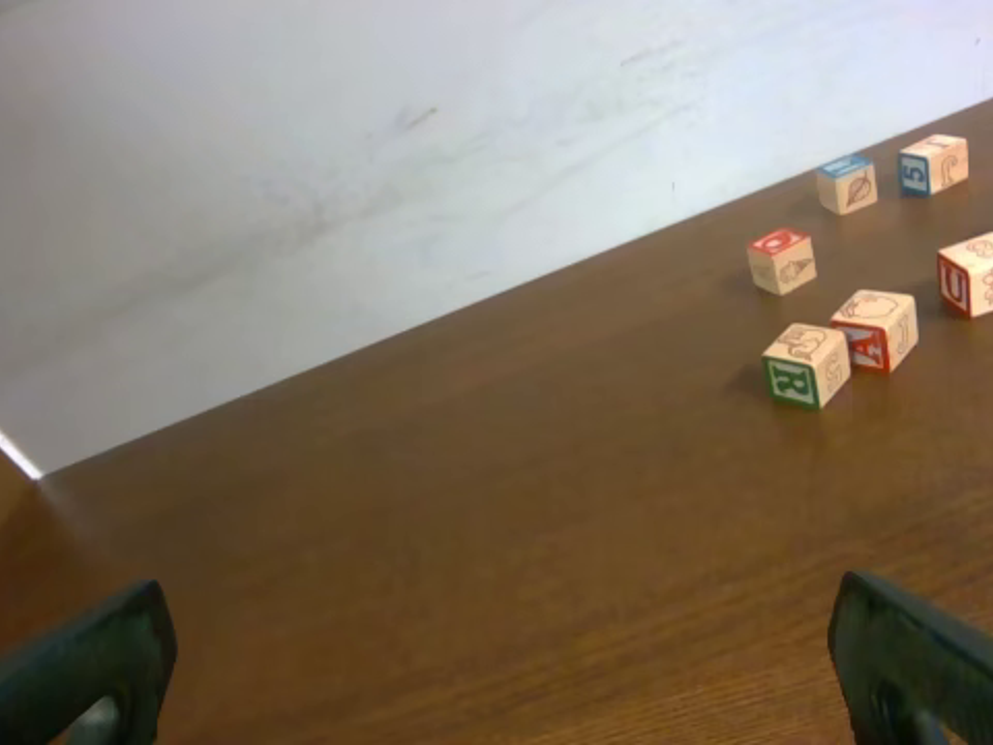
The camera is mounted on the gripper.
> The pale wooden cube at x=874, y=317: how wide in millimetres?
43 mm
